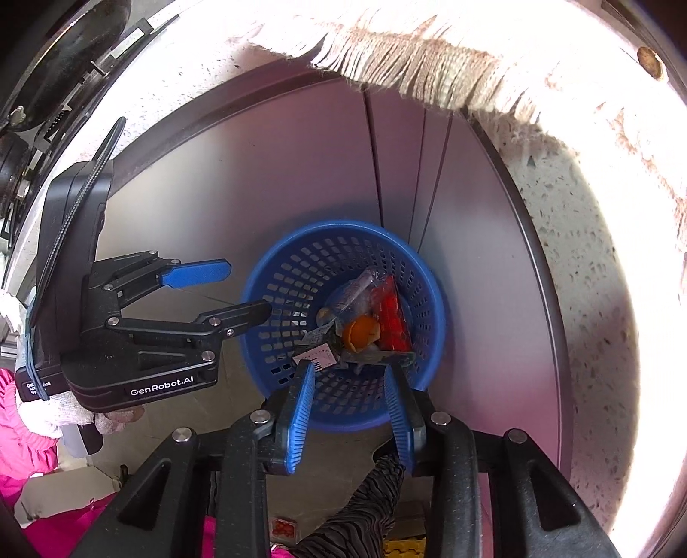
### What is the distance between the camera and the spot at pixel column 361, row 473?
744 mm

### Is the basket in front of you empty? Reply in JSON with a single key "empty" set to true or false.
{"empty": false}

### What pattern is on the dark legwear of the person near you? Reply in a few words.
Light wavy stripes

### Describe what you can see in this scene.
A blue perforated plastic basket holding mixed items, including something orange and some red packaging, sits below a speckled countertop with a fringed cloth on it. Black gripper jaws with blue pads reach in from the bottom, and another black gripper extends from the left. A person in bright pink clothing and dark striped legwear is partly visible.

### What depth would a depth sensor at the camera report for the point seen at column 363, row 331?
459 mm

### How far do you reckon the spot at pixel column 333, row 485 is from the spot at pixel column 324, row 393?
639 mm

